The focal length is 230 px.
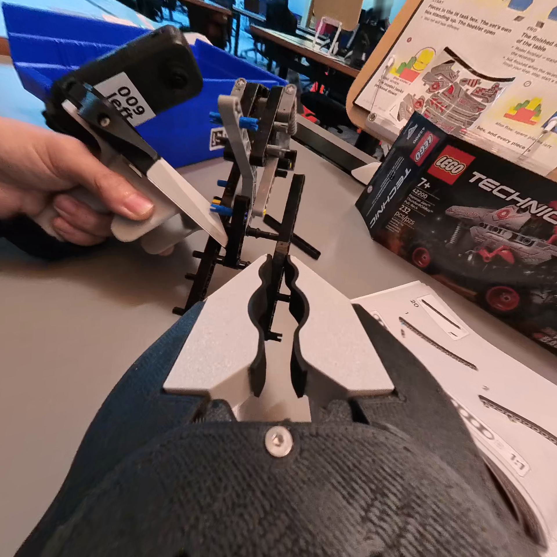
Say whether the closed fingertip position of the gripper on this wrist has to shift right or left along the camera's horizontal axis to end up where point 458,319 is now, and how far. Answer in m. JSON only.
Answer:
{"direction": "right", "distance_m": 0.208}

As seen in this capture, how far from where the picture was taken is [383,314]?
9.59 inches

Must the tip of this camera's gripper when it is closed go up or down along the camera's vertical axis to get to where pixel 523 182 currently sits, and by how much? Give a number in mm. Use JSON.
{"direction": "up", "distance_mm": 76}

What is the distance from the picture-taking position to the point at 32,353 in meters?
0.145

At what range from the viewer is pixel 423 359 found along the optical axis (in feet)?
0.706

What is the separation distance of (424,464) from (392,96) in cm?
47.5

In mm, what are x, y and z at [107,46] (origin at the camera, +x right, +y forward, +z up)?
(-244, 333, 331)

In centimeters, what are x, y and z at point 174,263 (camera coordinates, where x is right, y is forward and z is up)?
(-9.7, 21.9, 1.4)

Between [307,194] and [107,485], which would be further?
[307,194]

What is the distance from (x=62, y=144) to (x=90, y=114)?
27mm

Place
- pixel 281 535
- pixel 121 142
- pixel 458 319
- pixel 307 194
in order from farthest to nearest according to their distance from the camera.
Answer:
pixel 307 194 → pixel 458 319 → pixel 121 142 → pixel 281 535

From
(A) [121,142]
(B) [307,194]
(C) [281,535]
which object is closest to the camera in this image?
(C) [281,535]

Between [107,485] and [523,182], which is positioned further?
[523,182]

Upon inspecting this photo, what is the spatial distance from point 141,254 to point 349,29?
6.636 feet

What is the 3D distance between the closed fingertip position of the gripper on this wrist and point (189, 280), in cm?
10.1

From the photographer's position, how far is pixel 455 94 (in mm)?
328

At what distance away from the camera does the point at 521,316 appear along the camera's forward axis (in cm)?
27.4

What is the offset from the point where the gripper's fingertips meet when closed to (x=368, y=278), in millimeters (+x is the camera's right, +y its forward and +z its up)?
(107, 126, -14)

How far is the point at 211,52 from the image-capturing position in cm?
42.4

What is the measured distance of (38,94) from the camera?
0.916ft

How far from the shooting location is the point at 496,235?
251 mm

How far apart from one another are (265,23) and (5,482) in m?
5.171

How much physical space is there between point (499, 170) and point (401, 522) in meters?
0.306

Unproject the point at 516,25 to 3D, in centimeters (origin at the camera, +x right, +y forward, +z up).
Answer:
(30.0, 29.5, 32.0)

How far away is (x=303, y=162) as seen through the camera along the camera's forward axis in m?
0.455

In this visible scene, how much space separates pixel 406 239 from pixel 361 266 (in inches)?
3.09

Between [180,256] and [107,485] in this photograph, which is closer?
[107,485]
